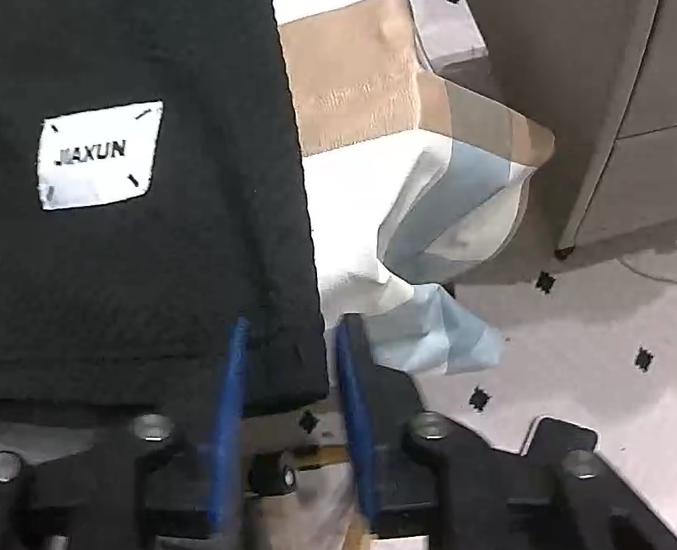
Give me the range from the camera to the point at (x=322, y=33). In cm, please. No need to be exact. approx. 19 centimetres
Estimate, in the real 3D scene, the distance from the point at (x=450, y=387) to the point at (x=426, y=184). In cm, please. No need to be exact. approx. 45 centimetres
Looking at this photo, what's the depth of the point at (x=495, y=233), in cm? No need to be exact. approx. 30 centimetres
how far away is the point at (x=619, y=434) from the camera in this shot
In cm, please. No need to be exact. approx. 51 centimetres
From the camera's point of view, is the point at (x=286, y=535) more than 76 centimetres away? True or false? false
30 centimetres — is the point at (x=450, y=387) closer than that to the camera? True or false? false
